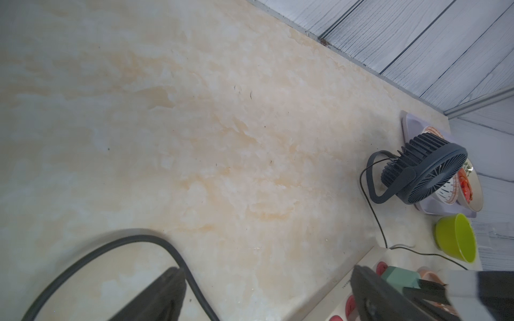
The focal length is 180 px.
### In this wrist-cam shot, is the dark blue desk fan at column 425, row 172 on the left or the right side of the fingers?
right

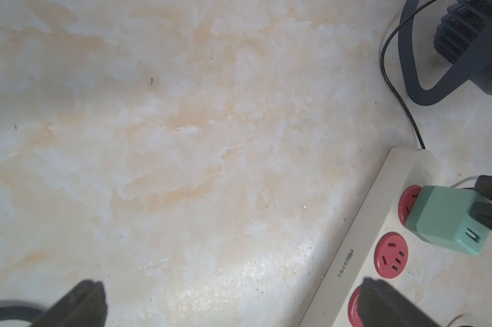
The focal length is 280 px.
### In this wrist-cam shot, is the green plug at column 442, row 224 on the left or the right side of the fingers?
right

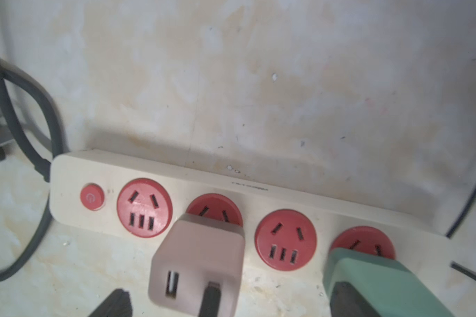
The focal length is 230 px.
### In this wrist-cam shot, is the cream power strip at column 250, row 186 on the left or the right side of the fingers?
right

